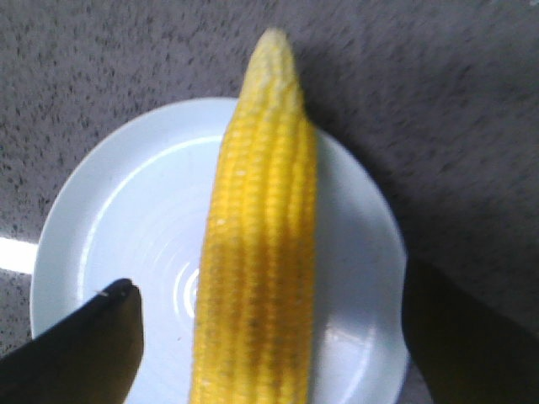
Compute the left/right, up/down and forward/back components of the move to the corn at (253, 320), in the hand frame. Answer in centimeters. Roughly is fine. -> Should be 1 centimetre to the left, 2 centimetres down and 2 centimetres forward.
